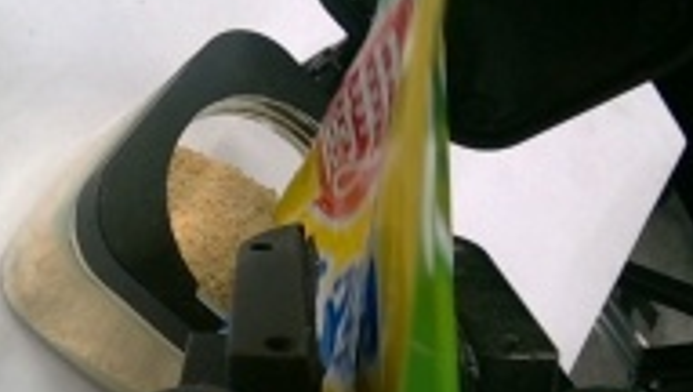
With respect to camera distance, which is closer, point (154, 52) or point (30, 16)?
point (30, 16)

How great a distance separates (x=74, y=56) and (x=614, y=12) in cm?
16.3

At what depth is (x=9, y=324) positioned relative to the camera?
0.218 metres

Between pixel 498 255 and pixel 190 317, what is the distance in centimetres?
21.5

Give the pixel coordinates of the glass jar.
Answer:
[208, 219]

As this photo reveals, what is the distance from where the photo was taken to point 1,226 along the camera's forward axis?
0.732 ft

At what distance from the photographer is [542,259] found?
373 mm

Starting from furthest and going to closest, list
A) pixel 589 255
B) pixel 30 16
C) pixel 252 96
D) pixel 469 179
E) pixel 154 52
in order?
pixel 589 255 > pixel 469 179 > pixel 154 52 > pixel 30 16 > pixel 252 96

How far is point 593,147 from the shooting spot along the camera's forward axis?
16.50 inches

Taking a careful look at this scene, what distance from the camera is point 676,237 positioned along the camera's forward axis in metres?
1.630

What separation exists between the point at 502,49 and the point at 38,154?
13.9 centimetres

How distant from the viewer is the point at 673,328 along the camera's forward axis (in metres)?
1.577

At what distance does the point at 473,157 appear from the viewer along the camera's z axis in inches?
14.25

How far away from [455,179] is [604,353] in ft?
4.007

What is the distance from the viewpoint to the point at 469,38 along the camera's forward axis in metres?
0.194

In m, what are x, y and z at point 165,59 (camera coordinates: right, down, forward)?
(-0.063, -0.047, 0.275)

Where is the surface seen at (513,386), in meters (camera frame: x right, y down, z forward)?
(0.017, 0.019, 0.079)

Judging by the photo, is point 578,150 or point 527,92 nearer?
point 527,92
